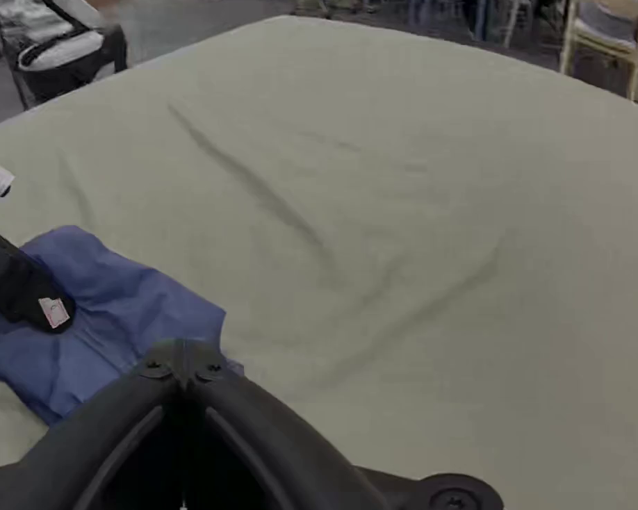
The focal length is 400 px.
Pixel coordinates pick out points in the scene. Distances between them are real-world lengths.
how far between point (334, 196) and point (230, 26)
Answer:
344.5 centimetres.
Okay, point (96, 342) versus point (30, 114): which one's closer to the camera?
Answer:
Point (96, 342).
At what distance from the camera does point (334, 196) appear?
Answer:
54.0 centimetres.
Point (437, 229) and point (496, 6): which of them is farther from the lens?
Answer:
Point (496, 6).
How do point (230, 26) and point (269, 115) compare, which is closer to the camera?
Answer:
Point (269, 115).
